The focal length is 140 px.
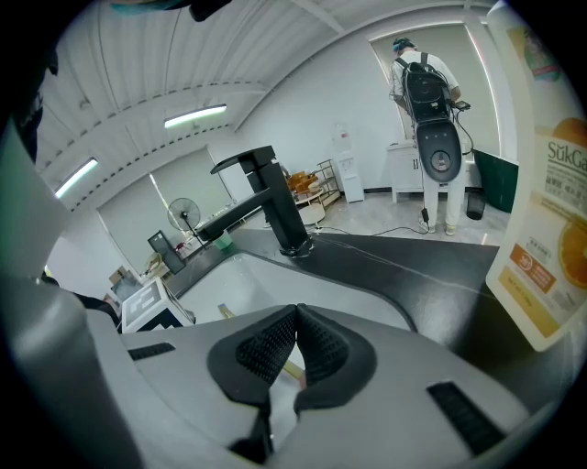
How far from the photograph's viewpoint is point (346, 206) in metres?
2.350

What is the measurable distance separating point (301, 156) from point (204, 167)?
2890 mm

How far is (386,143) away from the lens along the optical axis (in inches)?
72.00

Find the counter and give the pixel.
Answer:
(413, 266)

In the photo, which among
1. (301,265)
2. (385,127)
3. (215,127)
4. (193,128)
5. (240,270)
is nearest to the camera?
(301,265)

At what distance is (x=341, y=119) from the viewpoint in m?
2.028

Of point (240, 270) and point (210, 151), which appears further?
point (210, 151)

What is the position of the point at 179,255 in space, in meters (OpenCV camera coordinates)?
(-3.152, 0.534, 3.059)

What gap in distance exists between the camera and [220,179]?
383.0cm

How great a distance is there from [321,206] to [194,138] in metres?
4.137

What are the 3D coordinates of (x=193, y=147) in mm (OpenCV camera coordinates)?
(-2964, -2509, 3033)

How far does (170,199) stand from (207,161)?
154.6 centimetres

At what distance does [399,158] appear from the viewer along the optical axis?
4.833 feet

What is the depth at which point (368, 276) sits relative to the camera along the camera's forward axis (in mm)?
172

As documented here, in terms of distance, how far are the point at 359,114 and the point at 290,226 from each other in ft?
9.196

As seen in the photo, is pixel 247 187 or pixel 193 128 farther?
pixel 247 187

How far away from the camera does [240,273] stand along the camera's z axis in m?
0.382

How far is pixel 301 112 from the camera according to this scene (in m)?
2.356

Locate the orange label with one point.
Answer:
[541,228]
